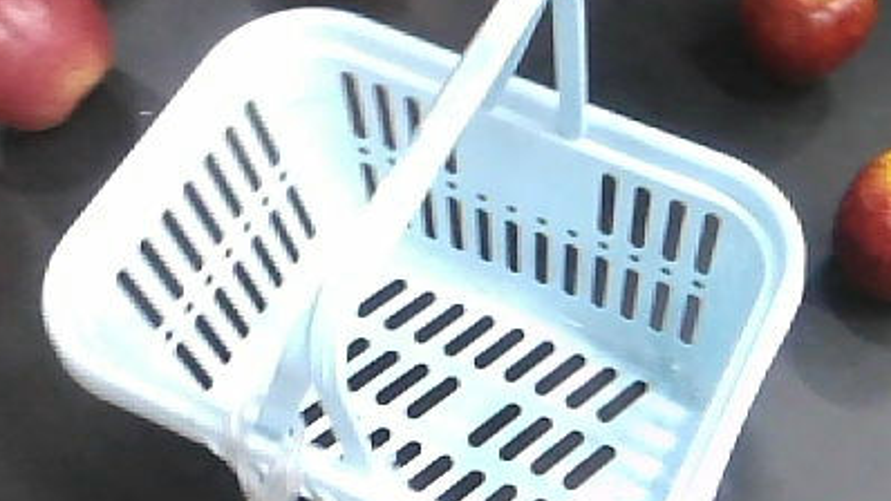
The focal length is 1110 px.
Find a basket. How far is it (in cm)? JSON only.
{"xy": [462, 305], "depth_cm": 59.5}
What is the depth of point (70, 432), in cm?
57.1
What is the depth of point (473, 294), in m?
0.595
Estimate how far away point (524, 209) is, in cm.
52.4
